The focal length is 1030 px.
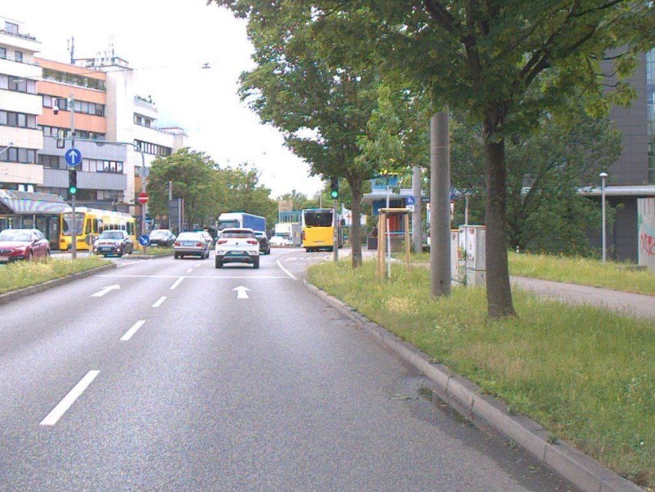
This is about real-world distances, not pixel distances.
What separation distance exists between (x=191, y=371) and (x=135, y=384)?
1.11 meters

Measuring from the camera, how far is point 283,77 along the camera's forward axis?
31.3 m

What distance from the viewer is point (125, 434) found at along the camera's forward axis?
7.60 m

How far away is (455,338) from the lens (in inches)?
471

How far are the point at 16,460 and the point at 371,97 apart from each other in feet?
73.5

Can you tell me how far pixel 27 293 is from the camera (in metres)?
22.2

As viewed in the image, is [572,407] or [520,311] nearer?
[572,407]

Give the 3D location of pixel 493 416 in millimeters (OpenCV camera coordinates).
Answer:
(1333, 1304, 8508)

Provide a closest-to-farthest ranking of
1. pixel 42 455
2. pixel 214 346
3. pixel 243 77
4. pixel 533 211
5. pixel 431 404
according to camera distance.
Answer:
pixel 42 455, pixel 431 404, pixel 214 346, pixel 243 77, pixel 533 211

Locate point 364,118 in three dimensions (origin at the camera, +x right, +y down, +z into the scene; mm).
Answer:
(1038, -3367, 28849)

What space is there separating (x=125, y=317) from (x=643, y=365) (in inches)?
389

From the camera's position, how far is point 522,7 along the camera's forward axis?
42.4ft

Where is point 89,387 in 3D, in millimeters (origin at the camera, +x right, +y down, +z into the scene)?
(-2277, 1296, 9795)

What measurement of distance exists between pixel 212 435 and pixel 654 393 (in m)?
3.26

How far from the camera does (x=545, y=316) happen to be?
14.5 metres

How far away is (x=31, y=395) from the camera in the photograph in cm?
908

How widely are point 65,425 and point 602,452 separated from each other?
12.9 ft

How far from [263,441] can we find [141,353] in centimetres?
538

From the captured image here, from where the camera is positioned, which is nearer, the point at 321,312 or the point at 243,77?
the point at 321,312

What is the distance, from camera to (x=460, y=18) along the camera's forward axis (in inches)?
606

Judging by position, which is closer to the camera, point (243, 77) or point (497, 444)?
point (497, 444)

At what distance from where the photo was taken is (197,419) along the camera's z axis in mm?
8332

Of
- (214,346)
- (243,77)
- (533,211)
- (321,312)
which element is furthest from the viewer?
(533,211)
